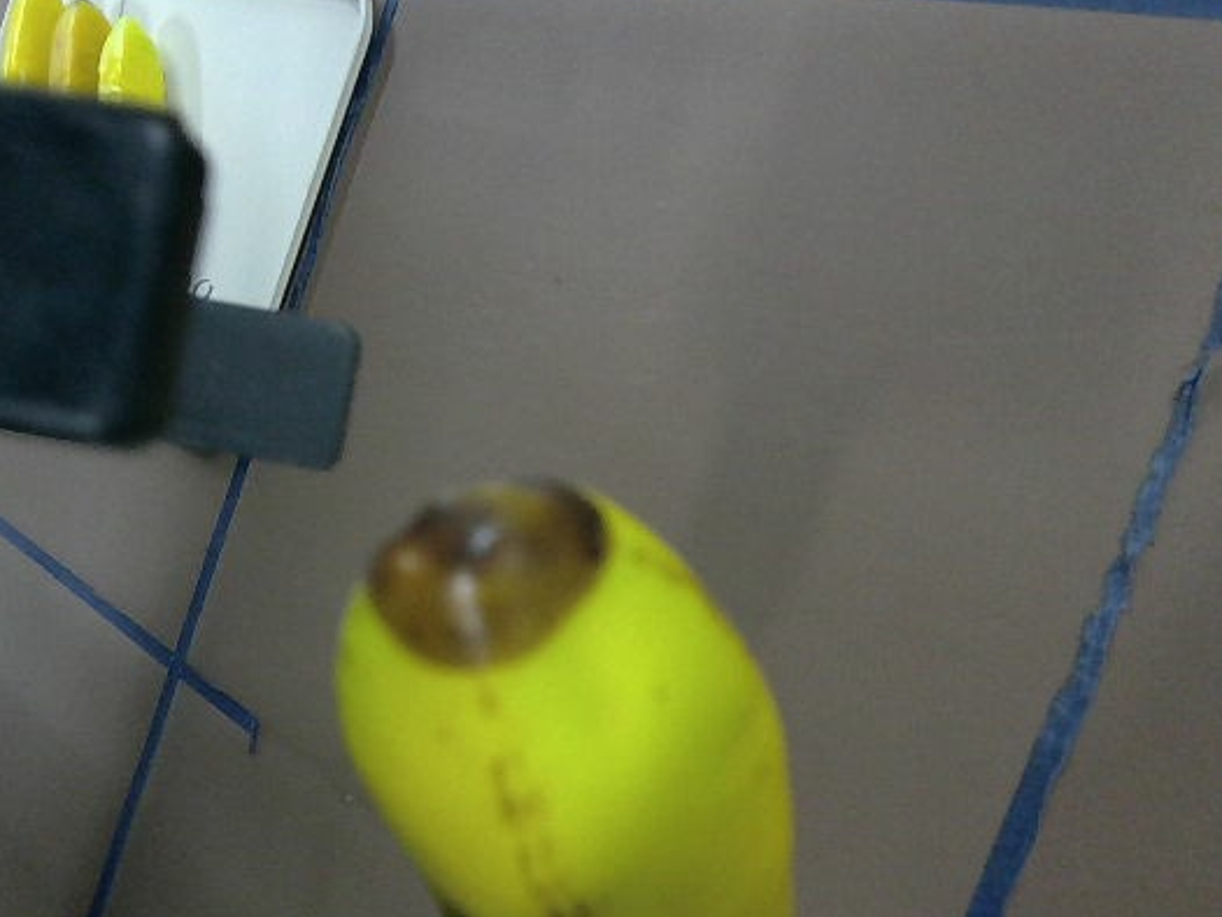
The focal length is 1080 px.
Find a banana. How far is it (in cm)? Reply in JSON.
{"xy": [562, 724], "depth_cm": 9.1}
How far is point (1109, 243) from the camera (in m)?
0.341
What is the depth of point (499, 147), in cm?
49.7
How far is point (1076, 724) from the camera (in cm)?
32.8
